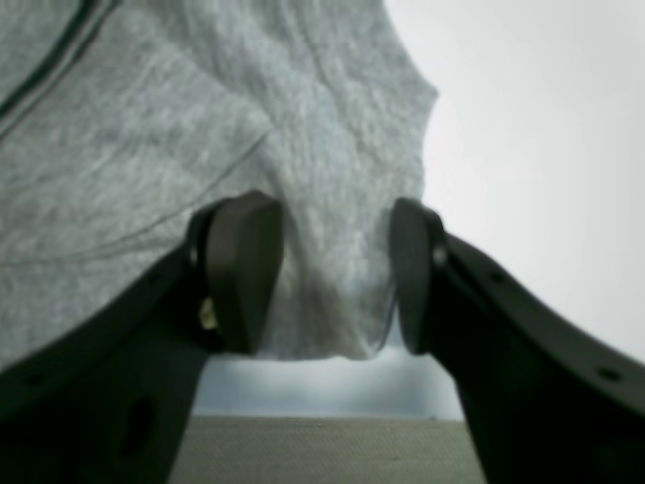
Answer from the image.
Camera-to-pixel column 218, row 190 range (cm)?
~12.1 cm.

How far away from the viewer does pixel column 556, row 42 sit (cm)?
~14.4 cm.

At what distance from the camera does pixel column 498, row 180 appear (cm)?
~14.6 cm.

